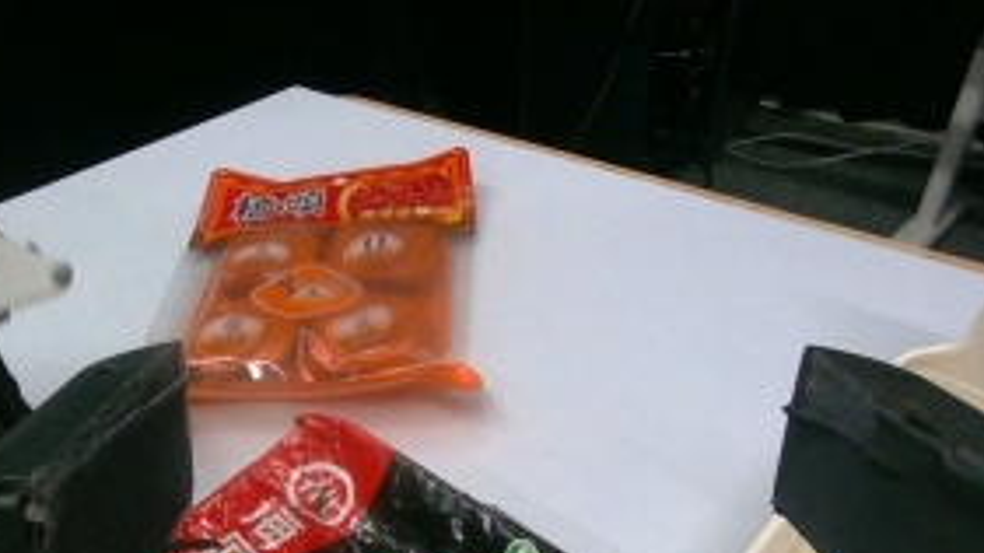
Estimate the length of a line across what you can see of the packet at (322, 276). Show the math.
True size ≈ 14.3 cm
Edges: (204, 284), (449, 268)
Size in the image = √((449 - 204)² + (284 - 268)²) = 246 px
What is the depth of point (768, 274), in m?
0.431
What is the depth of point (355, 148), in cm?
61.9
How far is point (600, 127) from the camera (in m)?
1.663
